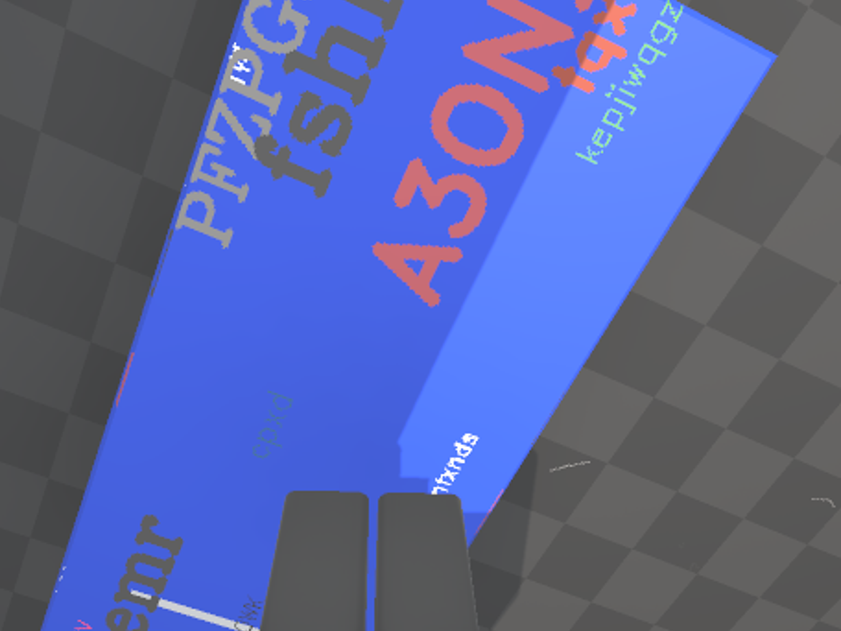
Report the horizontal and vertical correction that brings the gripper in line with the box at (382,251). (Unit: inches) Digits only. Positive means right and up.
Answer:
[+0.1, +1.3]
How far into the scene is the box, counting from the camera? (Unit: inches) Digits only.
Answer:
4.2
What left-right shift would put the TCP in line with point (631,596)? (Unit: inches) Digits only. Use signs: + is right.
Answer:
+2.7
